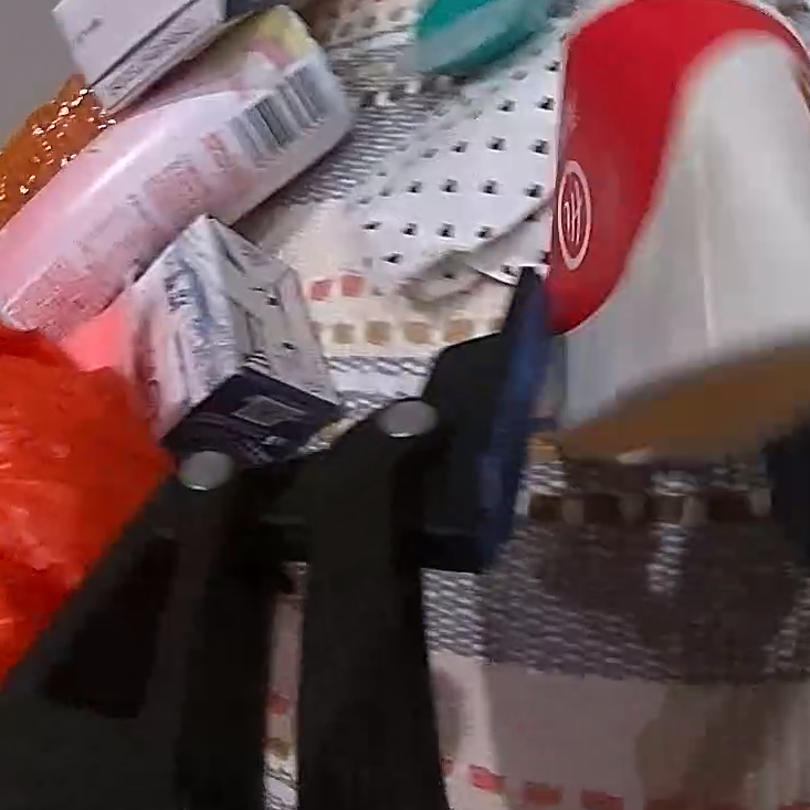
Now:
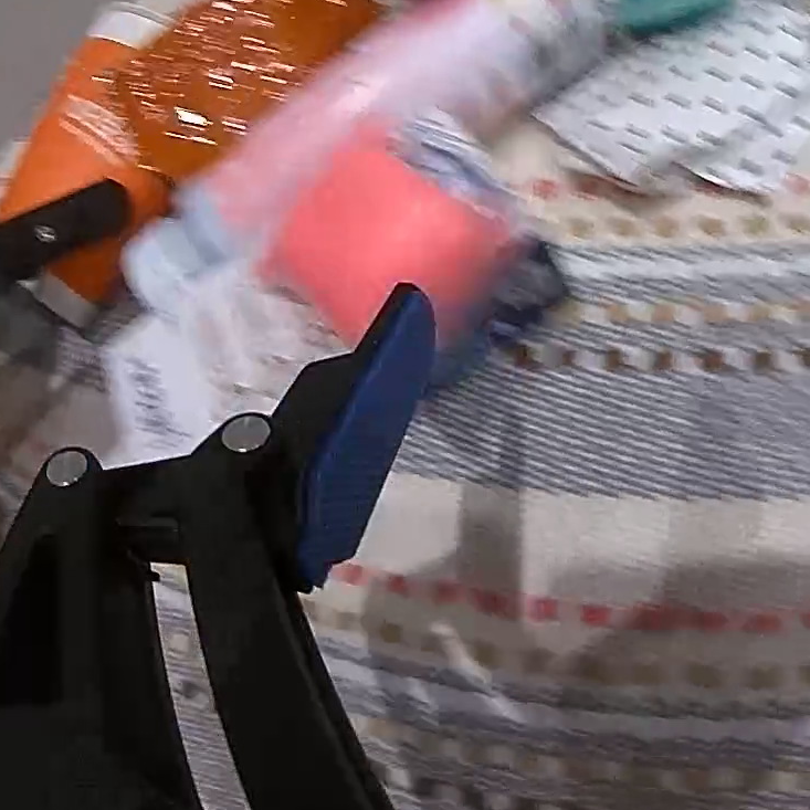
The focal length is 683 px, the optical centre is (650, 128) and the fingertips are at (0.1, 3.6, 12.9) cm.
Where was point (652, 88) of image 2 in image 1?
[424, 167]
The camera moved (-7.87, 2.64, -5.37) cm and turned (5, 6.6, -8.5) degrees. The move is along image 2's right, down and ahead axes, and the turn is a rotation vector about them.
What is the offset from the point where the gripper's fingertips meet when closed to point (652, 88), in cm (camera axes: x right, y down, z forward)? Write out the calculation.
Match in image 1: (424, 167)
Lens distortion: small
Without the rotation = (424, 167) rotated by (-5, -6.6, 8.5) degrees = (323, 188)
Shift in x = 323 − 652 = -329 px
Pixels from centre = 323 − 650 = -327 px
Depth = (focal length × move right − pixels from centre × move ahead) / shift = (683 × (-7.87) − (-327) × (-5.37)) / (-329) = (-5375.21 − 1755.99) / (-329) = -7131.2 / (-329) = 21.7 cm
Right of the camera = (x − centre x) × depth / focal length = (652 − 650) × 21.7 / 683 = 0.1 cm
Down from the camera = (y − centre y) × depth / focal length = (88 − 128) × 21.7 / 683 = -1.3 cm
From the fingertips = (right, down, depth) − fingertips = (0.1, -1.3, 21.7) − (0.1, 3.6, 12.9) = (0.0, -4.9, 8.8) cm
Between the fingers? no
